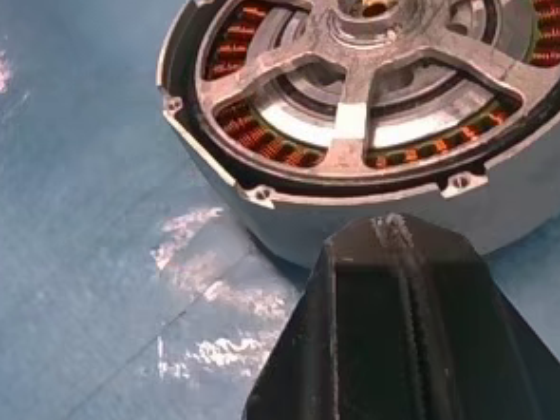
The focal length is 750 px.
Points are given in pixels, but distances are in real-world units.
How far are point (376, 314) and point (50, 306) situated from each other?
127 mm

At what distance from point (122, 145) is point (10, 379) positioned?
67 millimetres

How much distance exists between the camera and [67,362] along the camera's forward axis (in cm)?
17.3

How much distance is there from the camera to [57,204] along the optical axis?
20.2cm

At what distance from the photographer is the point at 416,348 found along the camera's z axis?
0.072m

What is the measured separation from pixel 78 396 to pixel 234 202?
5.8cm

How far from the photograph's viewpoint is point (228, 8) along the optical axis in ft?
0.561

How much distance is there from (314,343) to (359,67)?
0.281 feet

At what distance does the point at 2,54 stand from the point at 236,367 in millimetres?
149

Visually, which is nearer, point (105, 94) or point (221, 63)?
point (221, 63)

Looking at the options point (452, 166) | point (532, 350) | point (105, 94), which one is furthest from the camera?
point (105, 94)

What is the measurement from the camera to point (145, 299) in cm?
17.6

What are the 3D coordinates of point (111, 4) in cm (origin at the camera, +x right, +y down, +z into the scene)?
(-5.6, -6.8, 24.5)

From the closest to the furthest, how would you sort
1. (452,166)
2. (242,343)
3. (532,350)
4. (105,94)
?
(532,350) < (452,166) < (242,343) < (105,94)

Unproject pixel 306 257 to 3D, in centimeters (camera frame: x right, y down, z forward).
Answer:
(0.5, 0.9, 15.1)

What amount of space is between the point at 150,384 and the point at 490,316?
0.104 metres

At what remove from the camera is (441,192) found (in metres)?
0.129

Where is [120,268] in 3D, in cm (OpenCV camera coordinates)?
(-3.8, 1.4, 18.3)

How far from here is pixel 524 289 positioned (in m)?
0.149

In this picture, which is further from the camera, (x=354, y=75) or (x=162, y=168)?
(x=162, y=168)

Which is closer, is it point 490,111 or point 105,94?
point 490,111

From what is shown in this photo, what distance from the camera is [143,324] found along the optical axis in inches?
6.78

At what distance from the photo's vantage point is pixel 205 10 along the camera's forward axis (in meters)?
0.173
